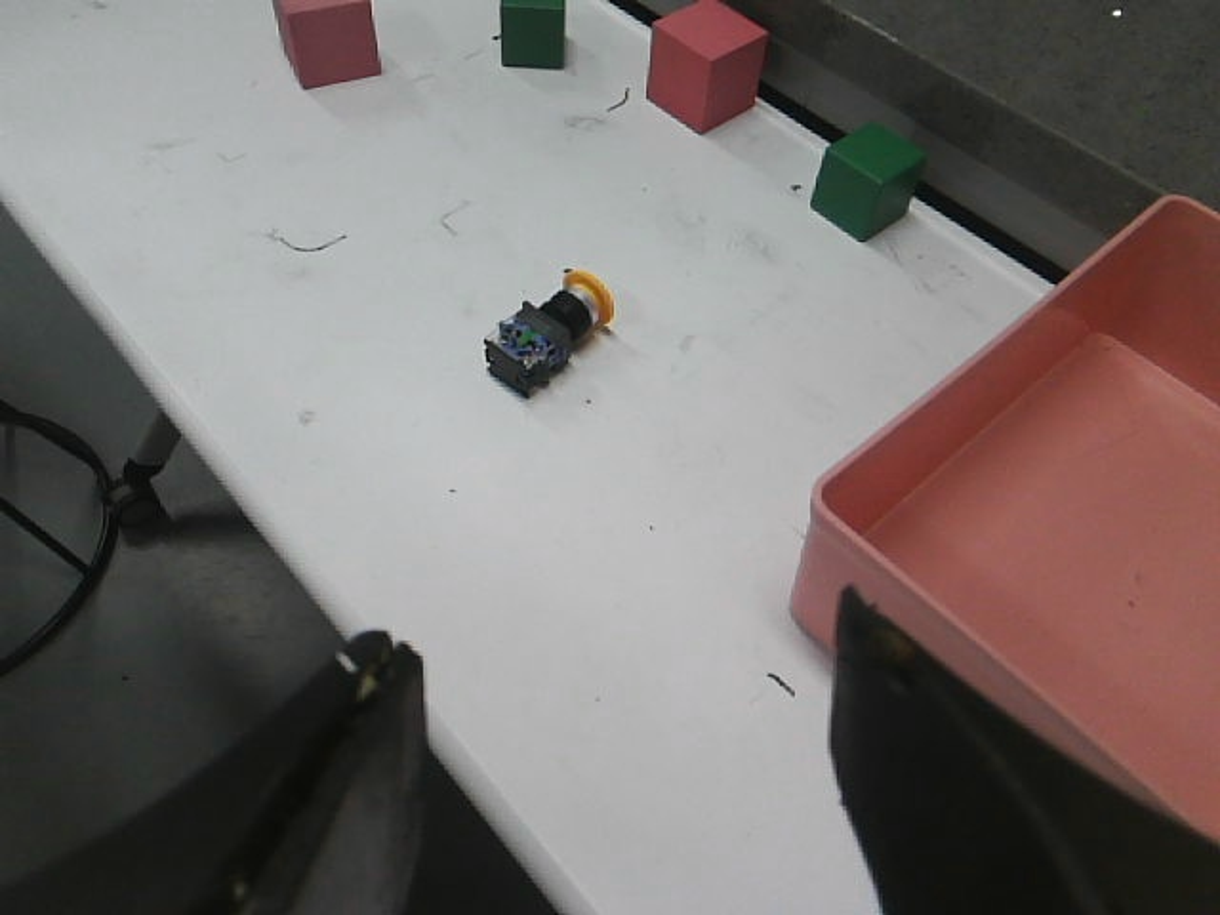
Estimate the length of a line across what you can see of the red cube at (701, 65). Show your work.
Physical span ≈ 7.9 cm
Endpoints: (651, 57), (759, 75)
Apparent span = √((759 - 651)² + (75 - 57)²) = 109 px
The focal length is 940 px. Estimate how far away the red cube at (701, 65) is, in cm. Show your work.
Depth = focal length × physical span / apparent span = 940 × 7.9 / 109 = 68.1 cm
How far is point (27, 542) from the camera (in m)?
1.329
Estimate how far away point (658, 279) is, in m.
0.601
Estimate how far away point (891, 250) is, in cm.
62.6
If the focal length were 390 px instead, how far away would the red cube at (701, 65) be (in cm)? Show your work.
Depth = focal length × physical span / apparent span = 390 × 7.9 / 109 = 28.3 cm
